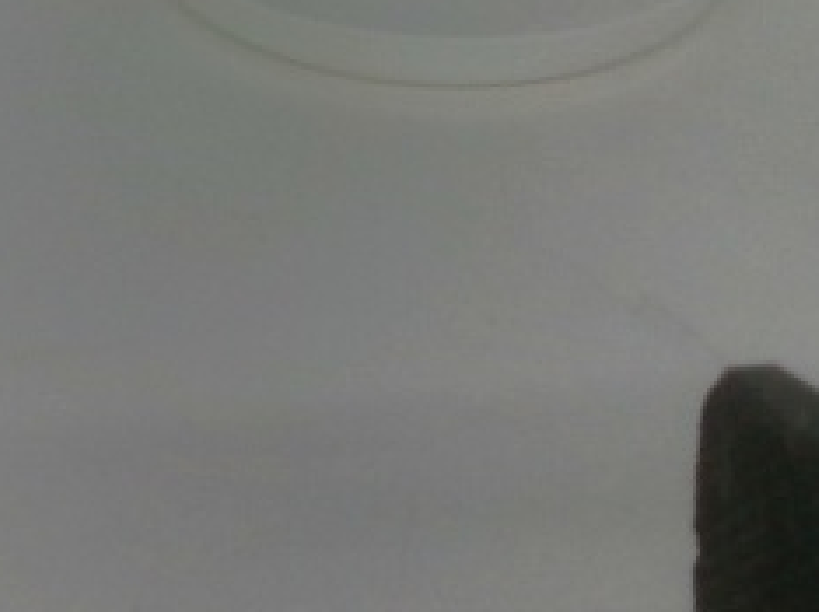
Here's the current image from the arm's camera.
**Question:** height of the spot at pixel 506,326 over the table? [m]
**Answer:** 0.000

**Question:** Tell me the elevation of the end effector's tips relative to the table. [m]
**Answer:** 0.137

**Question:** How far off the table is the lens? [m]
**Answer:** 0.228

